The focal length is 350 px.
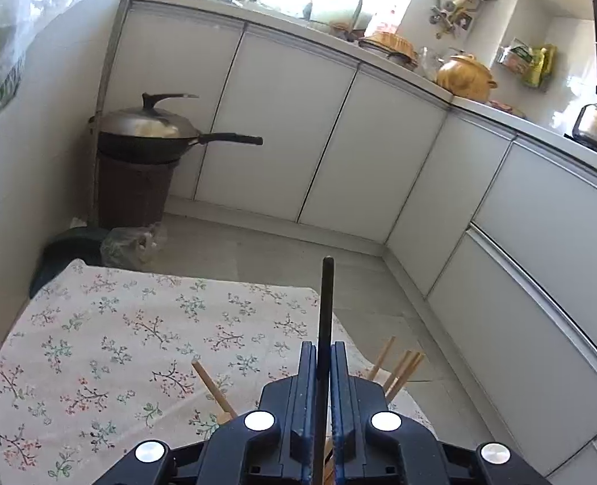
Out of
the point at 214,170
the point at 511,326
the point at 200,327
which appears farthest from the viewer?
the point at 214,170

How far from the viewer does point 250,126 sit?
1.130 m

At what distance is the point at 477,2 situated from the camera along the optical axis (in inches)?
53.61

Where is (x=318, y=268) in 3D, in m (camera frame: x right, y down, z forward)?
(0.073, 0.097, 1.294)

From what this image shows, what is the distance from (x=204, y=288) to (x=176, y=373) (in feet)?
0.578

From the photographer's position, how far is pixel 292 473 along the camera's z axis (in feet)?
0.198

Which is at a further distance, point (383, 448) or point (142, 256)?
point (142, 256)

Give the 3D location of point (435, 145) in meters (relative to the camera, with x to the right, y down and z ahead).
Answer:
(0.524, -0.385, 1.249)

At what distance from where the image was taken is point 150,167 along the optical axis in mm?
871

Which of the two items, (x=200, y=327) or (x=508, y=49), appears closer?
(x=200, y=327)

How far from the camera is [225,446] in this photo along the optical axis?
0.065 meters

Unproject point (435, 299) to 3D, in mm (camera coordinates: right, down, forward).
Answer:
(461, 189, 1108)

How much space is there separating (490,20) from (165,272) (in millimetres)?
1879

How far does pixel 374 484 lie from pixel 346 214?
134.4 cm

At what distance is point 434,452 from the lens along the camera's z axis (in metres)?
0.061

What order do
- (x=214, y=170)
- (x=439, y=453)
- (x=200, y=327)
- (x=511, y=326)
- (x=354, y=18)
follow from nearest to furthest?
(x=439, y=453)
(x=200, y=327)
(x=511, y=326)
(x=214, y=170)
(x=354, y=18)

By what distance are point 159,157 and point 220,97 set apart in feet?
1.094

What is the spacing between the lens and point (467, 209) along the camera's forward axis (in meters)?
1.033

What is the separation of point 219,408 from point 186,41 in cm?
103.6

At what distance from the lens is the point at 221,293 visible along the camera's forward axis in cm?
54.5

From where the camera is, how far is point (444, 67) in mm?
1147

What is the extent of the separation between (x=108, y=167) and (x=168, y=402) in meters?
0.734

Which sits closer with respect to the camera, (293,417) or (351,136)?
(293,417)
